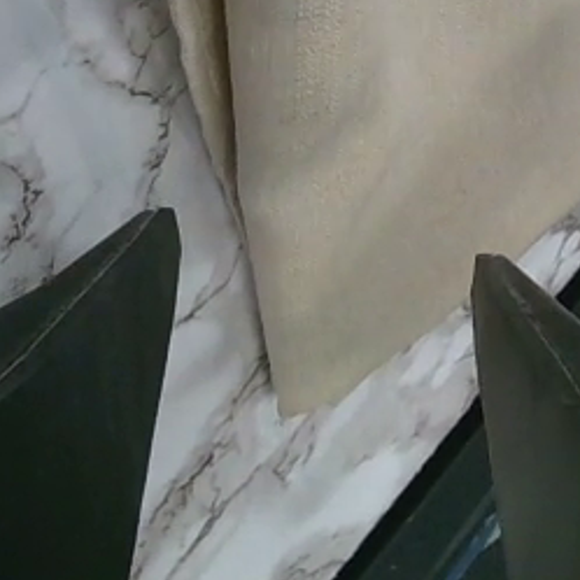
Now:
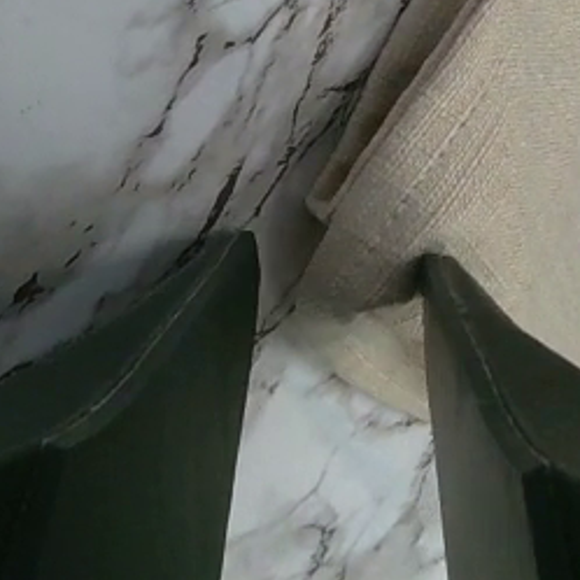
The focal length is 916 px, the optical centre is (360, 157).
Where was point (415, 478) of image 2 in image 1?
[142, 181]
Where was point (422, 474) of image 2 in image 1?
[150, 180]
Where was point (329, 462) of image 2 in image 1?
[35, 86]
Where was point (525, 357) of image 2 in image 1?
on the gripper
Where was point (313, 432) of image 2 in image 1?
[16, 28]
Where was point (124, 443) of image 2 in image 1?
on the gripper
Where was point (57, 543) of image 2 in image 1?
on the gripper
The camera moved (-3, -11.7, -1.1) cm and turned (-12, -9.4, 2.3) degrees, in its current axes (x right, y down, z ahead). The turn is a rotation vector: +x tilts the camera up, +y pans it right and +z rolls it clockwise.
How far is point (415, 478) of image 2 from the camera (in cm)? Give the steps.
Same point in image 1: (142, 181)
Lens distortion: small
Corrected for the turn = (142, 181) rotated by (12, 9.4, -2.3) degrees = (292, -6)
Disparity in y = -6 - 478 = -484 px
Pixels from centre = -6 - 157 = -163 px
Depth = (focal length * move down - pixels from centre * move ahead) / disparity = (916 * (-11.7) - (-163) * (-1.1)) / (-484) = (-10717.2 - 179.3) / (-484) = -10896.5 / (-484) = 22.5 cm
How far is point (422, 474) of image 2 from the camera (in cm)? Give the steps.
Same point in image 1: (150, 180)
Lens distortion: small
Corrected for the turn = (150, 180) rotated by (12, 9.4, -2.3) degrees = (299, -7)
Disparity in y = -7 - 474 = -481 px
Pixels from centre = -7 - 157 = -164 px
Depth = (focal length * move down - pixels from centre * move ahead) / disparity = (916 * (-11.7) - (-164) * (-1.1)) / (-481) = (-10717.2 - 180.4) / (-481) = -10897.6 / (-481) = 22.7 cm
